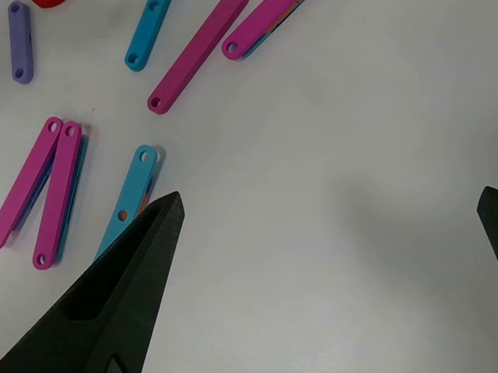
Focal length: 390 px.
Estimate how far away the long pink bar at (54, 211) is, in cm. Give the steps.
Actual size ≈ 12.8 cm
Opposite edges: (42, 269), (74, 122)
Size in the image = sqrt((74 - 42)^2 + (269 - 122)^2) = 150 px
Depth = focal length * actual size / size in the image = 390 * 12.8 / 150 = 33.3 cm
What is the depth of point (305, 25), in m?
0.306
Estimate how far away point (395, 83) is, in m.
0.281
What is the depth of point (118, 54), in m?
0.348
